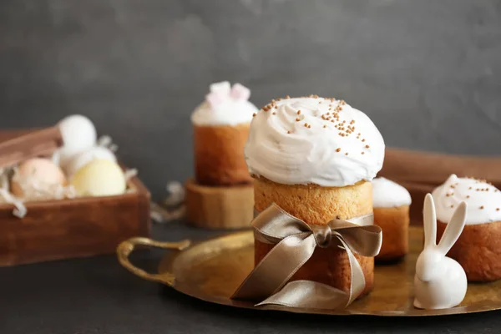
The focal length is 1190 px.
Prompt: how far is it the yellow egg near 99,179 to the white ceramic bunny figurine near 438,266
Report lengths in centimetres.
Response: About 36 cm.

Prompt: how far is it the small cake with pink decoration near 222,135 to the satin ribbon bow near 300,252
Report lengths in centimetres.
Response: About 31 cm.

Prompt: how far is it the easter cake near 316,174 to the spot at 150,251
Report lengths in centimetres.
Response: About 27 cm.

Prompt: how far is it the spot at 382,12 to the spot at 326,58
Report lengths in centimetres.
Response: About 9 cm.

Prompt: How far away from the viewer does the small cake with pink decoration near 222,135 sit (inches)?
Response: Approximately 47 in.

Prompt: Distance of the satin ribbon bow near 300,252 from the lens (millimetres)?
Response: That's 899 mm.

